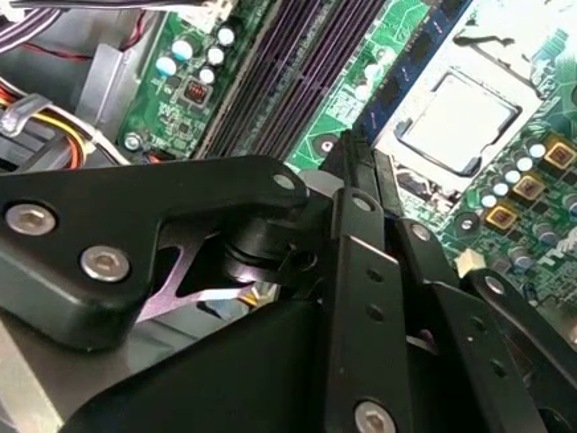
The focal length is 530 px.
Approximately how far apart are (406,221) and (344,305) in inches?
2.08

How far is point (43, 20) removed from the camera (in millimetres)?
162

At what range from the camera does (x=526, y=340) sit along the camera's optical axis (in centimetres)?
10.6

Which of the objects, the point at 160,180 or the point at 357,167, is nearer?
the point at 160,180

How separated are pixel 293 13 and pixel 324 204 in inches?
3.79

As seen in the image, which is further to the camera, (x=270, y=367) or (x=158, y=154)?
(x=158, y=154)

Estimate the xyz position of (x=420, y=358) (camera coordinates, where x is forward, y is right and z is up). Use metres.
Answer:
(0.088, 0.022, -0.024)

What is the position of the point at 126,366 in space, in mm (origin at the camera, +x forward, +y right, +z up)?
(74, -22, -21)

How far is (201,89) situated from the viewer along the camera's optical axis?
209 mm

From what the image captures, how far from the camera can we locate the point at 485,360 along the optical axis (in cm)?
8.3

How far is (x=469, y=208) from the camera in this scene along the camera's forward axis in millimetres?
234

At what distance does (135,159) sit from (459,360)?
0.189 meters

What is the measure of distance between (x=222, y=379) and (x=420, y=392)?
32mm

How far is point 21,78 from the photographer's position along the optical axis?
237 mm

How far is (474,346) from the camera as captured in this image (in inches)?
3.38

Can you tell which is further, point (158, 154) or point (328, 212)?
point (158, 154)

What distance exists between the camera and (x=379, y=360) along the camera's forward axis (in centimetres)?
7.3

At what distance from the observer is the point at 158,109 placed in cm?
22.4

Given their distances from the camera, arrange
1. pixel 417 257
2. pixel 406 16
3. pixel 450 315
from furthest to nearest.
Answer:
pixel 406 16
pixel 417 257
pixel 450 315

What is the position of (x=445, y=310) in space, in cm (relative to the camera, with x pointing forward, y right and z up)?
(9.3, 2.8, -1.7)

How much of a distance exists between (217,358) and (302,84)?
0.153 metres

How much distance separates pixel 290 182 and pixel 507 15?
124mm

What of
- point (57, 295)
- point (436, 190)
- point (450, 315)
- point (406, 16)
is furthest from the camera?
point (436, 190)
